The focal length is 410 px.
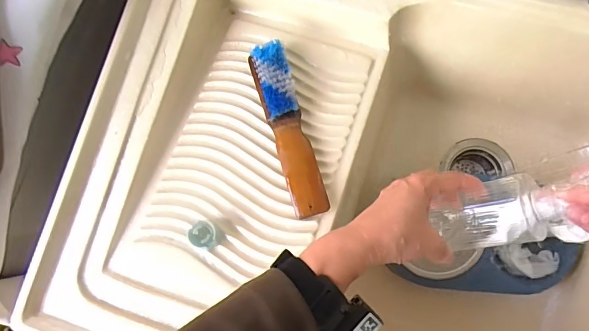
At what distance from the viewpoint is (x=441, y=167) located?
61.9 centimetres

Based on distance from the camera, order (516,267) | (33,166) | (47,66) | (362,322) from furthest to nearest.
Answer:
(516,267)
(33,166)
(47,66)
(362,322)

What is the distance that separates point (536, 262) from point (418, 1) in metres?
0.38

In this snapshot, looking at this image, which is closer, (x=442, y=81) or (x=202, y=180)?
(x=202, y=180)

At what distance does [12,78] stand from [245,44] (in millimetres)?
245

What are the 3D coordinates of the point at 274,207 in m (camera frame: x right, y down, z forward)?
(-0.022, 0.046, 0.456)

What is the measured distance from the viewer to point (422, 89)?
60.4cm

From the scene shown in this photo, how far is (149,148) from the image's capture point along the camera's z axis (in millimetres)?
474

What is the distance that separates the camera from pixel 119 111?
463 millimetres

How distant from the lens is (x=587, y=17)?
1.320 feet

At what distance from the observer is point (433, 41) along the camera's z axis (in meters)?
0.50

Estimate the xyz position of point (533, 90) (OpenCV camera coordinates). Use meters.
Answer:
(0.318, -0.099, 0.539)

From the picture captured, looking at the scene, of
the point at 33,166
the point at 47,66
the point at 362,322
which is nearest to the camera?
the point at 362,322

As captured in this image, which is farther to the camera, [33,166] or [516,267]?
[516,267]

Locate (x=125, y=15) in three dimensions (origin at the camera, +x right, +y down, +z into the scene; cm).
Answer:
(-18.7, -16.6, 46.6)

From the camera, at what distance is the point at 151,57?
1.547 feet

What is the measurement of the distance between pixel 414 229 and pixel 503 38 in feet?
0.89

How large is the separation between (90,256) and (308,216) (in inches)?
9.48

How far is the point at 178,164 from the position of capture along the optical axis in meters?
0.48

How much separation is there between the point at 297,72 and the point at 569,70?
324 millimetres

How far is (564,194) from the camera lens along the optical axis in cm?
31.6

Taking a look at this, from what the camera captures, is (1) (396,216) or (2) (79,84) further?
(2) (79,84)

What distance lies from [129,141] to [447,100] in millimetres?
441
